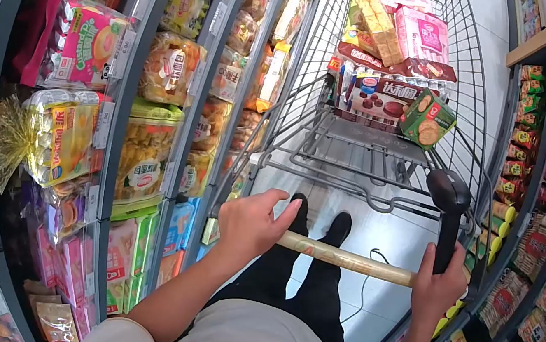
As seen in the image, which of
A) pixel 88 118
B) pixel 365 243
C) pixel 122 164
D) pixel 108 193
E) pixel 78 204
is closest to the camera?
pixel 88 118

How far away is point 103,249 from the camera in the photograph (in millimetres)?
534

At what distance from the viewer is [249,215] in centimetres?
34.7

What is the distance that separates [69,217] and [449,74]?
0.99 meters

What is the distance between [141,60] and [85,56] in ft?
0.42

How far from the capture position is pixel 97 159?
44.2 cm

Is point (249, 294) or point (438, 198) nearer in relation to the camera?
point (438, 198)

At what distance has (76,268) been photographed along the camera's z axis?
0.47m

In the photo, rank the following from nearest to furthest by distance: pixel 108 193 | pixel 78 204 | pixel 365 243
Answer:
pixel 78 204
pixel 108 193
pixel 365 243

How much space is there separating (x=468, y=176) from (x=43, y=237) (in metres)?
1.03

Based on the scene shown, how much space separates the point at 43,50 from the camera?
240 millimetres

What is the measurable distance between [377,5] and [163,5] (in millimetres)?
534

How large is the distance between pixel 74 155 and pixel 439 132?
0.82 metres

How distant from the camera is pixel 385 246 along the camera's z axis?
1.20 m

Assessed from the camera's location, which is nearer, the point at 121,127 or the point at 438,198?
the point at 438,198

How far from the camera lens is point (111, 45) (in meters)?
0.36

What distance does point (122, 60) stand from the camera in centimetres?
39.4

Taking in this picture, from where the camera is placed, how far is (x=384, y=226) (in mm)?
1178

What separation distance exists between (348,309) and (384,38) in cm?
137.3

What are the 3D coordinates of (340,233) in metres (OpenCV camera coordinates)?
(0.350, 0.322, 1.245)

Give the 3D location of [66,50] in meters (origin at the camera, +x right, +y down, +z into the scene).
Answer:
(-0.327, -0.192, 0.271)

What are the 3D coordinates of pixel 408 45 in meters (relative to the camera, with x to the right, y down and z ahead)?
(0.387, -0.333, 0.563)

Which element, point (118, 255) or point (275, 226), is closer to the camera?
point (275, 226)
